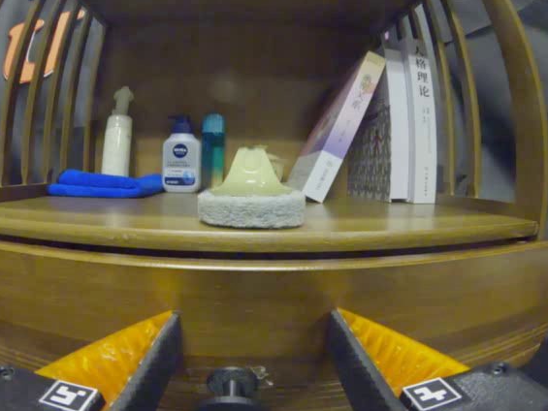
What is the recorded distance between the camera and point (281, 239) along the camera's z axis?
0.564 ft

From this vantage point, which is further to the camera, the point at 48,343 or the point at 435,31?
the point at 435,31

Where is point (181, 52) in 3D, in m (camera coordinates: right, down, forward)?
(-0.160, -0.310, 0.474)

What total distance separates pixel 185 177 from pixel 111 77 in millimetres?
269

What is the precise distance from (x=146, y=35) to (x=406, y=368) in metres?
0.629

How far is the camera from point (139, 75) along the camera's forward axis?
0.474 m

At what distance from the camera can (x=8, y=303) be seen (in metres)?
0.132

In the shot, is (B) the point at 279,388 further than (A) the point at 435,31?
No

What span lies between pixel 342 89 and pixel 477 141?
8.26 inches

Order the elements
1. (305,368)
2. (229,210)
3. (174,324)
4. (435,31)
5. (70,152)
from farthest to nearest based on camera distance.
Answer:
(70,152) > (435,31) > (229,210) > (305,368) > (174,324)

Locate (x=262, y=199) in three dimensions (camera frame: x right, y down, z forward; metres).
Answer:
(-0.007, -0.004, 0.195)

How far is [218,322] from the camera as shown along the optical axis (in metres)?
0.148

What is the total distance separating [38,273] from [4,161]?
23.2cm

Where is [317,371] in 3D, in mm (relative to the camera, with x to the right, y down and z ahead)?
(27, 111, 156)

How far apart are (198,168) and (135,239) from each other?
332mm

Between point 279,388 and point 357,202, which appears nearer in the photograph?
point 279,388

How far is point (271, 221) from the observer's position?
0.639 ft

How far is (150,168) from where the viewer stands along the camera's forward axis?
0.508 meters

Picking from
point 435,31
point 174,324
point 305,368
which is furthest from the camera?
point 435,31

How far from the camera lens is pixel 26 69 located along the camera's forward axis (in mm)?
650

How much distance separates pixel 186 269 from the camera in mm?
144

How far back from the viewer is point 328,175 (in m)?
0.373

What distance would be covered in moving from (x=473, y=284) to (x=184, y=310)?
0.573 ft
